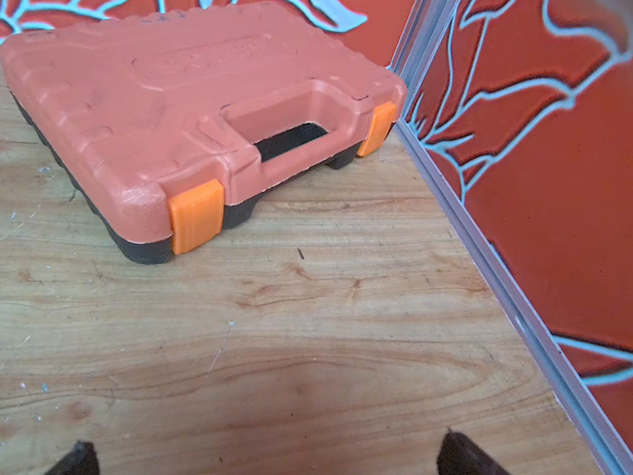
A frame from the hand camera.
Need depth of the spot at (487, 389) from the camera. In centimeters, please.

About 22 cm

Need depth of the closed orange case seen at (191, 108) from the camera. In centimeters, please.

About 22 cm

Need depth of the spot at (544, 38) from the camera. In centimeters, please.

About 33 cm

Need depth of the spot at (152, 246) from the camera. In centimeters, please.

About 19 cm

